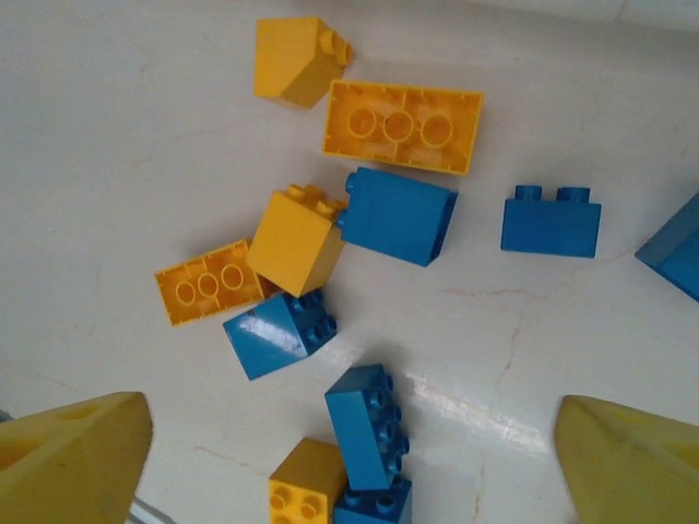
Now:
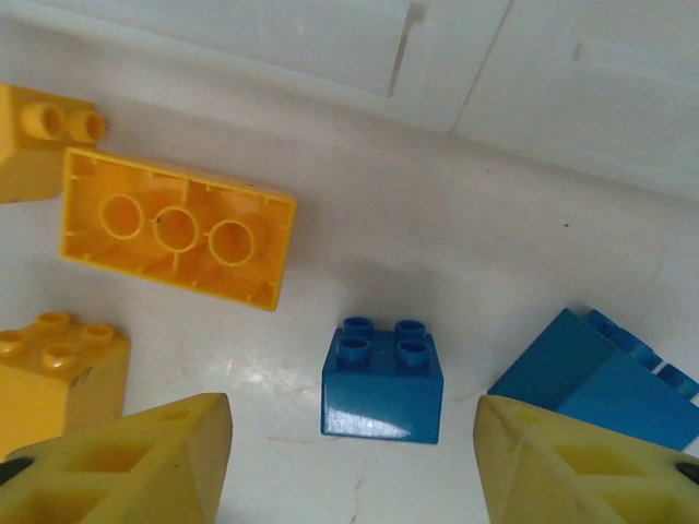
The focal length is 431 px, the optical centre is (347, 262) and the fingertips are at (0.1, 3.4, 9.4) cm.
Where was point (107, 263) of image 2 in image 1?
[351, 153]
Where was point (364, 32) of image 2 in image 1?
out of view
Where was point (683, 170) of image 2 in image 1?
out of view
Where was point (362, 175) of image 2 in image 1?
[535, 80]
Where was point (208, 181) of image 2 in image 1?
[422, 88]
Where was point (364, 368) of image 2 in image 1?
[536, 199]
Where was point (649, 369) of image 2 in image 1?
out of view
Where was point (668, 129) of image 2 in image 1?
out of view
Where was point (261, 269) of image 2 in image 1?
[458, 146]
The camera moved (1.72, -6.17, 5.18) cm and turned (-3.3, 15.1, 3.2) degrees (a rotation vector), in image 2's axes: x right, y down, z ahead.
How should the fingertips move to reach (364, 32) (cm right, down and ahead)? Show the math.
Same point in image 1: out of view, so can't triangulate
Estimated depth ≈ 8.3 cm
Right of the camera = (x − centre x) × depth / focal length = (364 − 347) × 8.3 / 431 = 0.3 cm
Down from the camera = (y − centre y) × depth / focal length = (32 − 262) × 8.3 / 431 = -4.4 cm
Offset = (right, down, depth) − fingertips = (0.3, -4.4, 8.3) − (0.1, 3.4, 9.4) = (0.2, -7.8, -1.1) cm
Between the fingers? no
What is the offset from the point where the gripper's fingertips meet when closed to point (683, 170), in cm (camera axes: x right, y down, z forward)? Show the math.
Same point in image 1: out of view, so can't triangulate
Estimated depth ≈ 8.9 cm
Right of the camera = (x − centre x) × depth / focal length = (683 − 347) × 8.9 / 431 = 6.9 cm
Down from the camera = (y − centre y) × depth / focal length = (170 − 262) × 8.9 / 431 = -1.9 cm
Offset = (right, down, depth) − fingertips = (6.9, -1.9, 8.9) − (0.1, 3.4, 9.4) = (6.8, -5.3, -0.5) cm
Between the fingers? no
